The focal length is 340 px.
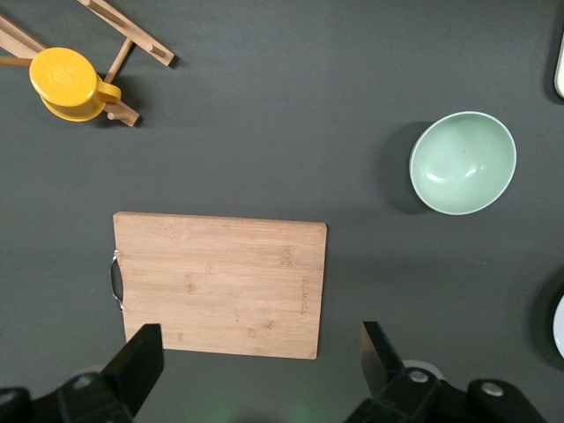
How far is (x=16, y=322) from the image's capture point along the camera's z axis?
605 millimetres

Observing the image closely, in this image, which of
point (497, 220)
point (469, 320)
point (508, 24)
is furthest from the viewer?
point (469, 320)

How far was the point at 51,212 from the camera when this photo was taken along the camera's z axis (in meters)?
0.55

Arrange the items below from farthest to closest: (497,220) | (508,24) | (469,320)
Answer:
1. (469,320)
2. (497,220)
3. (508,24)

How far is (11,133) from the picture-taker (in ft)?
1.70

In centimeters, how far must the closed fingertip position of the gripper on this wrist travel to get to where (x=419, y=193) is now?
37.3

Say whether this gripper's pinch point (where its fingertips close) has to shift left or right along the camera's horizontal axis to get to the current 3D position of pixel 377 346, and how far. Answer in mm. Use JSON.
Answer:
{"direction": "right", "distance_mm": 45}

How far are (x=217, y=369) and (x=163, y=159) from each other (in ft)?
1.24

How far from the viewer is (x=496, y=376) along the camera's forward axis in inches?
22.94

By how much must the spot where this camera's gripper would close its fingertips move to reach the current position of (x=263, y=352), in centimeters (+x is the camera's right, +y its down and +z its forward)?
(-2.5, 17.1, 41.6)

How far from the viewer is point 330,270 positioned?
0.55 metres

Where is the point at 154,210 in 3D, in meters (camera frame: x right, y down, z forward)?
(-0.205, -0.008, 0.537)

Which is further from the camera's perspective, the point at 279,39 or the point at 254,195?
the point at 254,195

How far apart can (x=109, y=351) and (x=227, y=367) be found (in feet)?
0.71

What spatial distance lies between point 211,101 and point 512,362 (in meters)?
0.65

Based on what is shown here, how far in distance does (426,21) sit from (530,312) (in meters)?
0.48

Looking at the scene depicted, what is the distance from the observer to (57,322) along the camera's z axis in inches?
23.65

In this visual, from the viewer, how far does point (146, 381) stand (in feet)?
0.44

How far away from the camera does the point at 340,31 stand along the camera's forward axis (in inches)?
18.01

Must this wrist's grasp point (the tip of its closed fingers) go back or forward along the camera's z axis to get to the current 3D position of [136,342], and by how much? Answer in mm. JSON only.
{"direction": "back", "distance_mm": 35}

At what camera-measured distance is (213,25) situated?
1.520 feet

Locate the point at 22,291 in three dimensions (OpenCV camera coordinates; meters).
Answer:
(-0.456, 0.132, 0.588)

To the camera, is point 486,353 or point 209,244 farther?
point 486,353

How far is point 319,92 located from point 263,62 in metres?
0.09

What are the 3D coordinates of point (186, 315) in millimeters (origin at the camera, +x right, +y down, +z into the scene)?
(-165, 168, 572)

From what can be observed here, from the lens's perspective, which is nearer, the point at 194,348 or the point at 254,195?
the point at 254,195

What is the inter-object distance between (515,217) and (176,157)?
519 mm
